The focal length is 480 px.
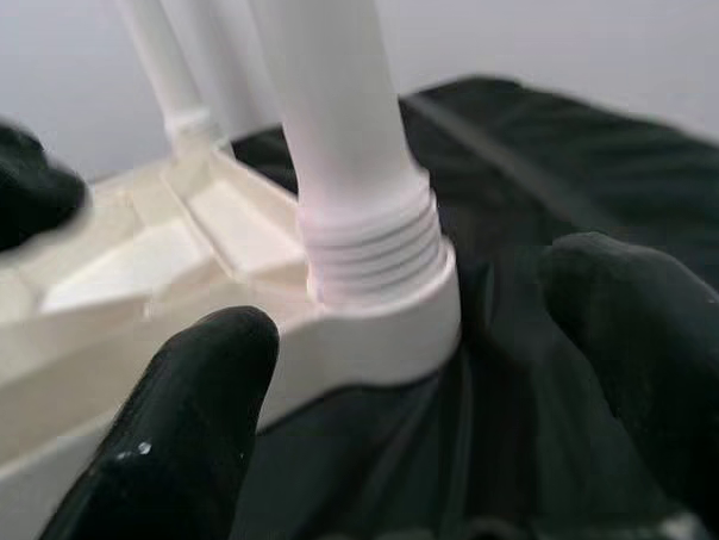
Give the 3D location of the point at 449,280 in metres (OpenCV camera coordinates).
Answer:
(0.031, 0.004, 0.167)

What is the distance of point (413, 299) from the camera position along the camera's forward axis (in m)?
0.16

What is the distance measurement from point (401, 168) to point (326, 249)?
35 mm

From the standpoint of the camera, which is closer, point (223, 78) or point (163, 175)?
point (163, 175)

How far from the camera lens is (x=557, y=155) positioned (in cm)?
31.3

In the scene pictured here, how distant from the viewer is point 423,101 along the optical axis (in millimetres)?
506

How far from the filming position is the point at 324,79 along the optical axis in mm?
133

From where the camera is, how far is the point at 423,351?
0.555ft

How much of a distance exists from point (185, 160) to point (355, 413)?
0.917 ft

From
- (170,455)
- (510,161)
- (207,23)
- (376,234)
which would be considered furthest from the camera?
(207,23)

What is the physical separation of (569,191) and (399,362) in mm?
160

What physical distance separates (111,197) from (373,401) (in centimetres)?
27.0

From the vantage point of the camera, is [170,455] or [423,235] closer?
[170,455]

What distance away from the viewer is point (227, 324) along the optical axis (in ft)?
0.29

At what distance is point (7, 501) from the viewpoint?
5.04 inches

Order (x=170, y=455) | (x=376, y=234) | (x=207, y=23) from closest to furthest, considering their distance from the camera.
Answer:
(x=170, y=455) < (x=376, y=234) < (x=207, y=23)

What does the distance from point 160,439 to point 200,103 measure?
0.38 meters

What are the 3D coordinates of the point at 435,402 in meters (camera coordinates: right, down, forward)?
(0.026, 0.044, 0.164)

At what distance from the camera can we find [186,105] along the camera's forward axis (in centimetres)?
38.2

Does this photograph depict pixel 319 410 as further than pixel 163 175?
No

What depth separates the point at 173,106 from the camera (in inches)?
14.98

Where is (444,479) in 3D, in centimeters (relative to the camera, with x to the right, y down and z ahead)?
(2.4, 5.9, 13.7)
